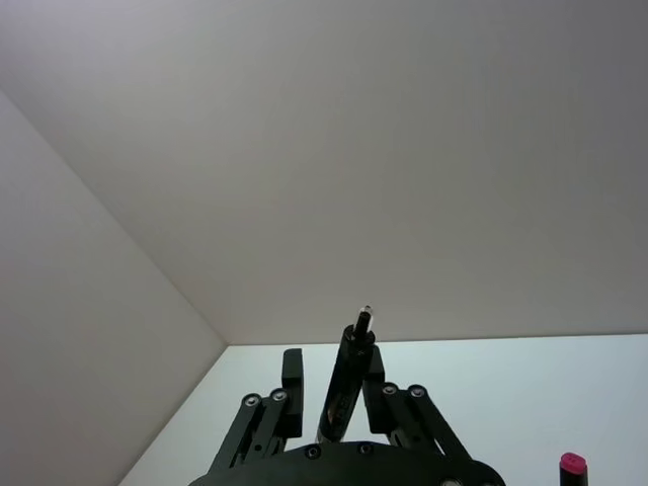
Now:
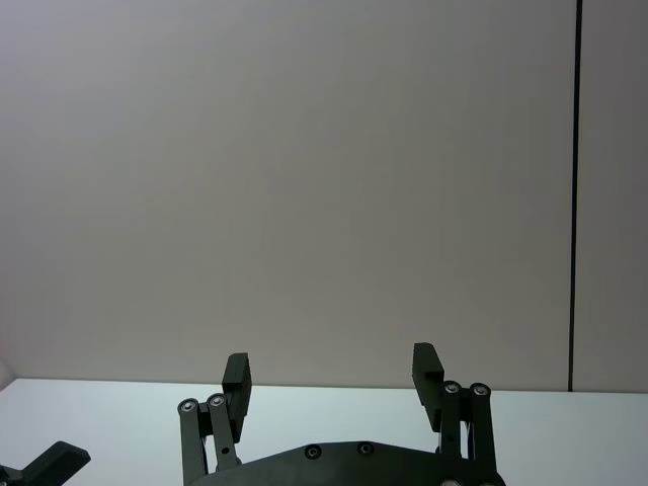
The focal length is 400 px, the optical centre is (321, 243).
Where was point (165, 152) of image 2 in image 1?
[298, 135]
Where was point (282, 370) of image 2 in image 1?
[452, 325]
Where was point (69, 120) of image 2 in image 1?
[215, 129]
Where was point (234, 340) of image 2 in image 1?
[397, 301]
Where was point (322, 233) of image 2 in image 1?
[471, 181]
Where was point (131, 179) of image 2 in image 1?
[275, 168]
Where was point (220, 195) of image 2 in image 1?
[357, 165]
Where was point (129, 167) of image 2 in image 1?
[271, 157]
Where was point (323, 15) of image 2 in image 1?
out of view
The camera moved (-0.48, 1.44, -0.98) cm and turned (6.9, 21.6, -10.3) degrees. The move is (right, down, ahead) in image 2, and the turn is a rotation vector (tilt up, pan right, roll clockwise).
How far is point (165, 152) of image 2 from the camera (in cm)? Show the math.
In image 1: (298, 135)
Lens distortion: small
Without the rotation = (298, 135) rotated by (-6.9, -21.6, 10.3) degrees = (157, 162)
Shift in y = 162 - 152 = 10 px
Pixels from centre = 162 - 243 = -81 px
Depth = (focal length * move down - pixels from centre * move ahead) / shift = (400 * 1.44 - (-81) * (-0.98)) / 10 = (576 - 79.38) / 10 = 496.62 / 10 = 49.7 cm
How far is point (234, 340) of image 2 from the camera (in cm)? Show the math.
In image 1: (397, 301)
Lens distortion: small
Without the rotation = (397, 301) rotated by (-6.9, -21.6, 10.3) degrees = (228, 351)
Shift in y = 351 - 340 = 11 px
Pixels from centre = 351 - 243 = 108 px
Depth = (focal length * move down - pixels from centre * move ahead) / shift = (400 * 1.44 - 108 * (-0.98)) / 11 = (576 - (-105.84)) / 11 = 681.84 / 11 = 62.0 cm
